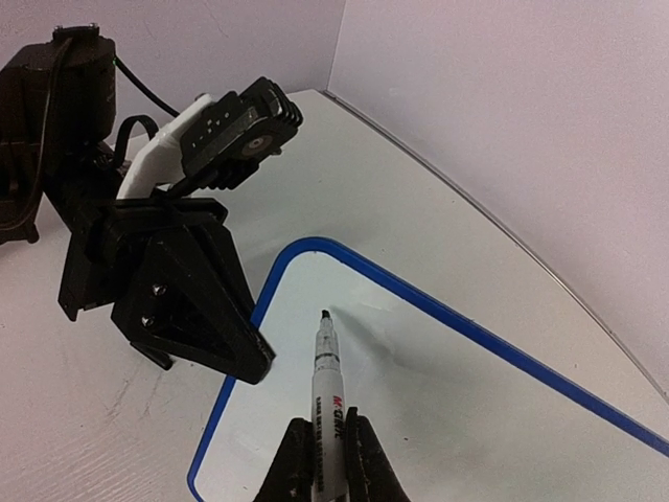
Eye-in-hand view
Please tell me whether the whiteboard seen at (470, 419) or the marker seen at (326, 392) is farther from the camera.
Seen from the camera, of the whiteboard seen at (470, 419) and the marker seen at (326, 392) the further one is the whiteboard.
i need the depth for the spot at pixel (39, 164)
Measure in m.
Measured from the camera, the spot at pixel (39, 164) is 0.16 m away.
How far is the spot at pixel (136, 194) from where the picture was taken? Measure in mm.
The spot at pixel (136, 194) sits 162 mm from the camera.
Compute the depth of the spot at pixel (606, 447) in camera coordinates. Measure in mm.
The spot at pixel (606, 447) lies at roughly 111 mm from the camera.
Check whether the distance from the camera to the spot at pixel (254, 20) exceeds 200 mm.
Yes.
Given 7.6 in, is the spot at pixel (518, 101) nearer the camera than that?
No.
